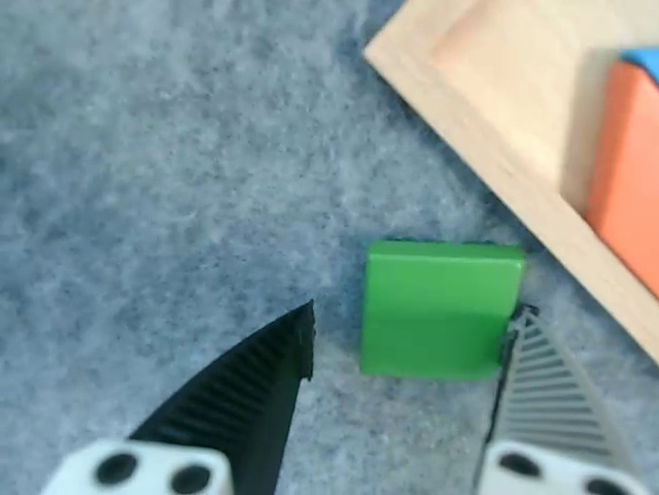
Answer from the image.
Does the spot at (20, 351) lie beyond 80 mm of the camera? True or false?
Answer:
true
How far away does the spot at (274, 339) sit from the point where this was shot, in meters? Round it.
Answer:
0.11 m
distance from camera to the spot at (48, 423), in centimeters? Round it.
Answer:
15 cm
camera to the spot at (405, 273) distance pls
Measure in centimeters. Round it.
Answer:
11 cm
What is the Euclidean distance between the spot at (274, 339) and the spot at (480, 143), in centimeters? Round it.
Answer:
6 cm
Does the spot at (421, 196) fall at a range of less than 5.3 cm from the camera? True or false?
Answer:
false
